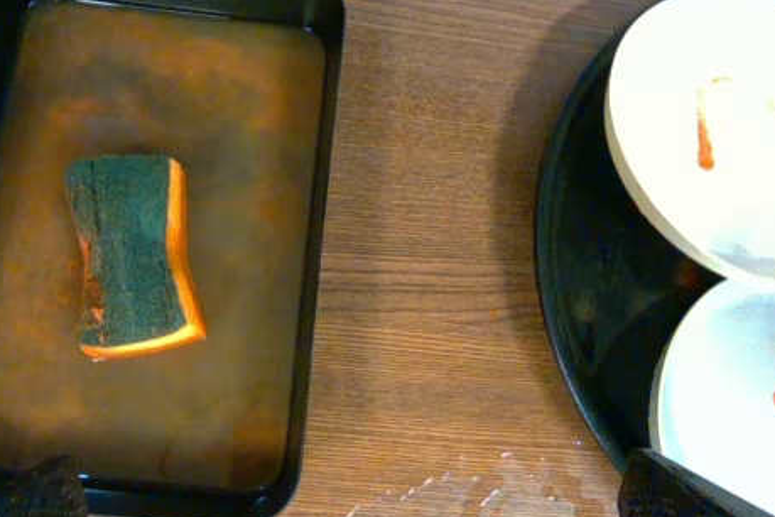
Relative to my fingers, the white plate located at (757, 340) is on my right.
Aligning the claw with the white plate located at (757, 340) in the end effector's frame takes 22 centimetres right and 8 centimetres down.
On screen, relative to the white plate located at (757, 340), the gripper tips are lower.
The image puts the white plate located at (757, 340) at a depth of 29 centimetres.
